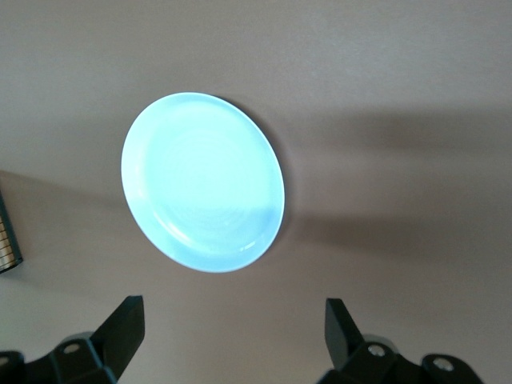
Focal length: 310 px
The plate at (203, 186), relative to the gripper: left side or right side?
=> left
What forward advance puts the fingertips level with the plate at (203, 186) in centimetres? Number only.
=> 17
